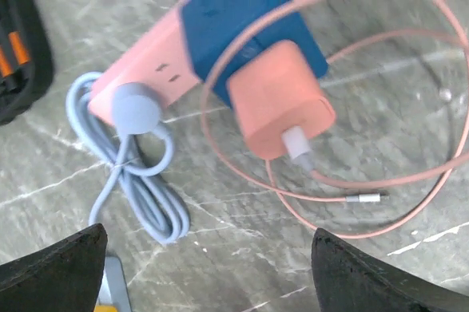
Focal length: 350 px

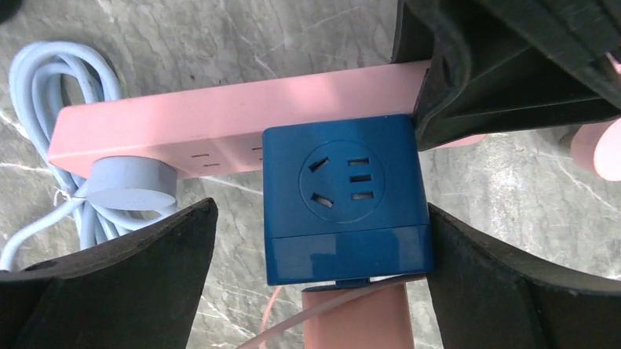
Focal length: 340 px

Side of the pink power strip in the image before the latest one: left.
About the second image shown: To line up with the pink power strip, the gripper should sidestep left.
